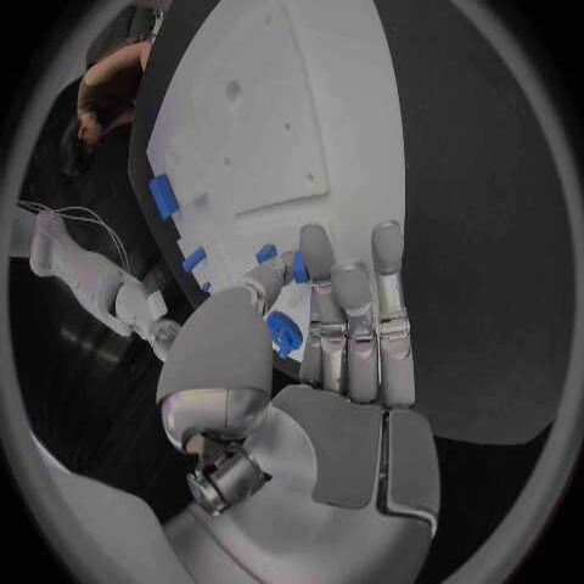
The camera is separated from pixel 383,147 by 7.2 centimeters.
The camera is separated from pixel 250,265 by 19.7 centimeters.
The camera is separated from pixel 428,394 by 16.0 centimeters.
The camera is separated from pixel 263,133 by 9.6 centimeters.
The camera is separated from pixel 432,370 by 13.8 centimeters.
